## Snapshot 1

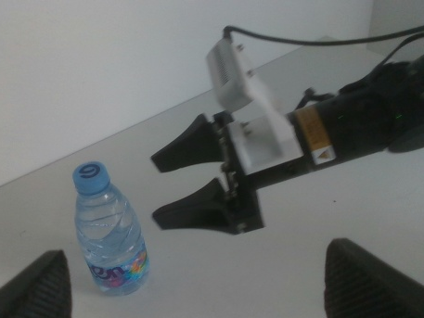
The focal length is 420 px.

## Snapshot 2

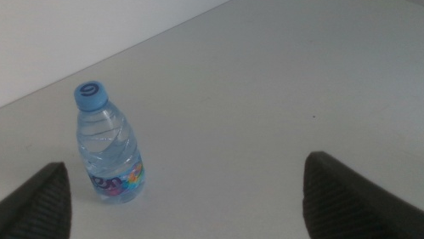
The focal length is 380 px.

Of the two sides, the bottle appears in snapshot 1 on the left.
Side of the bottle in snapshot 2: left.
